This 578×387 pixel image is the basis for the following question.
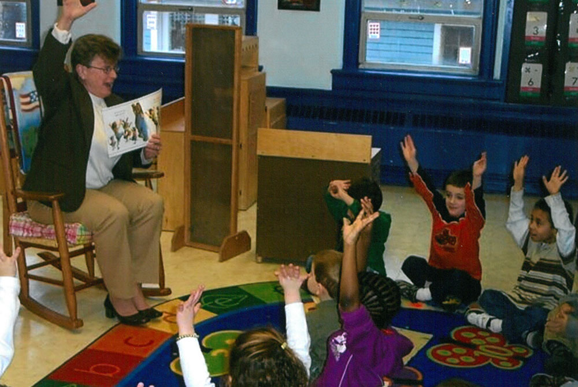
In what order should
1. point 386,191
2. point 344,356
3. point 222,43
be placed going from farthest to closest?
1. point 386,191
2. point 222,43
3. point 344,356

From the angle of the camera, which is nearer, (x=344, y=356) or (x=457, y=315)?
(x=344, y=356)

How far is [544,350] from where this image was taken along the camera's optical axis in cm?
372

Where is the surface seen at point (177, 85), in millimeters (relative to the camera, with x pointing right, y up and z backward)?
(-791, 763, -6688)

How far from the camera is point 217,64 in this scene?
4.64 meters

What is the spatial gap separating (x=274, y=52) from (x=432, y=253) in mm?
2581

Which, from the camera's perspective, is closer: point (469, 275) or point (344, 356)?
point (344, 356)

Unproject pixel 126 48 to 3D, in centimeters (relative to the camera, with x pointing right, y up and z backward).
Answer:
(-117, 104, -681)

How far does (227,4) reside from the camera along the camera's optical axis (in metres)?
6.61

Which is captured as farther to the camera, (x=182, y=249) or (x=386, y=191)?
(x=386, y=191)

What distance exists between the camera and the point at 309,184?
4.61 meters

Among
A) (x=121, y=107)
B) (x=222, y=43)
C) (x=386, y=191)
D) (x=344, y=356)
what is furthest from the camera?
(x=386, y=191)

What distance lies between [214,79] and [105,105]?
786mm

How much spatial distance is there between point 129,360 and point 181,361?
4.55 feet

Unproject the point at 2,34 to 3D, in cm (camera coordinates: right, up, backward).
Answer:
(-216, 120, -714)

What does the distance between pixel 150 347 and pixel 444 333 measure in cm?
122

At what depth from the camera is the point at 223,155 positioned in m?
4.74

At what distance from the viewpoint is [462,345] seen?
151 inches

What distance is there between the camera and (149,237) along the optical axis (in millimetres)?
4004

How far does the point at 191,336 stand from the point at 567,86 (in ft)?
14.8

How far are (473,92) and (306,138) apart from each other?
6.79ft

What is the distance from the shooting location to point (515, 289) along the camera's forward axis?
4.10 m

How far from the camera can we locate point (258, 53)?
243 inches
